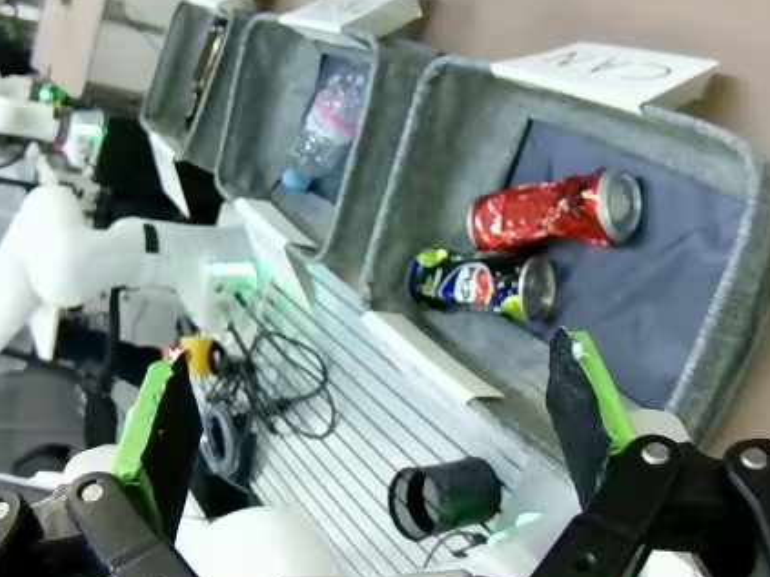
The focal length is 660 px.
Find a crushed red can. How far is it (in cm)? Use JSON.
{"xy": [592, 208], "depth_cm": 43.4}
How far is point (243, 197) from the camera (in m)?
0.792
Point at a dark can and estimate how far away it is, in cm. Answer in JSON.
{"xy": [503, 284], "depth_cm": 48.5}
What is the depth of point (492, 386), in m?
0.456
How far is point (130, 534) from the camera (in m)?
0.087
